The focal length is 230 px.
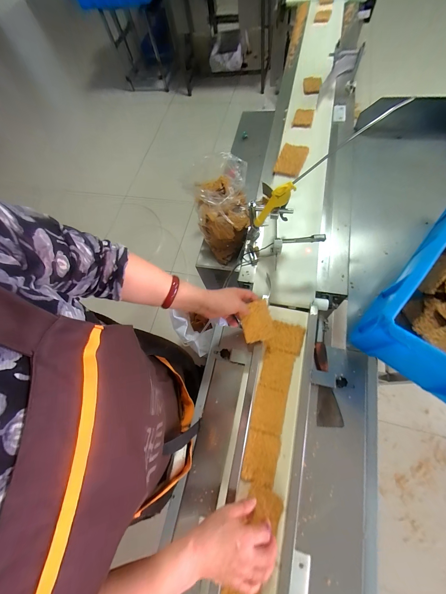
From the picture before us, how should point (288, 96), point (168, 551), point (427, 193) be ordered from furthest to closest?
point (288, 96) > point (427, 193) > point (168, 551)

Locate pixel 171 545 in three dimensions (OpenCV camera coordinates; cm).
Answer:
(-7.8, 38.0, 35.8)

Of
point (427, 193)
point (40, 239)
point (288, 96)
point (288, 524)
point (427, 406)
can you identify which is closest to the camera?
point (40, 239)

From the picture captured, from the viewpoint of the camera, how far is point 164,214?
1787 millimetres

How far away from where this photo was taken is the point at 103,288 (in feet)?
1.271

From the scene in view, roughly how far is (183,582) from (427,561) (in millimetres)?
1163

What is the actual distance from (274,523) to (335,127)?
1.185m

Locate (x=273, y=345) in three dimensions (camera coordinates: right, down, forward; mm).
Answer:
(124, 119, 576)

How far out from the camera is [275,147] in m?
0.933

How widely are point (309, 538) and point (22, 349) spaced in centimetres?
58.1

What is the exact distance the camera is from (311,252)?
654 mm

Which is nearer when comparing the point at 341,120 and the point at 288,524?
the point at 288,524

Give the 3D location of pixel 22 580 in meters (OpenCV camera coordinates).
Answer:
(-0.119, 0.168, 0.139)

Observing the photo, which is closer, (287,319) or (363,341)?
(363,341)

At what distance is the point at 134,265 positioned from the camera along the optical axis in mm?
391

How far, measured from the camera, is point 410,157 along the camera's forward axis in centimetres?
83.4

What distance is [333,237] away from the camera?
68.0cm

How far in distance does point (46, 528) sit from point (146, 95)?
9.075ft

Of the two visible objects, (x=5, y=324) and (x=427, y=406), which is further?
(x=427, y=406)

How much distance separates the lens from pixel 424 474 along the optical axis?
39.23 inches

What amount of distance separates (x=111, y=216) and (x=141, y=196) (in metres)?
0.281

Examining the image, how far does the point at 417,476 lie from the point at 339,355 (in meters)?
0.953

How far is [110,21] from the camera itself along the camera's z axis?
57.90 inches
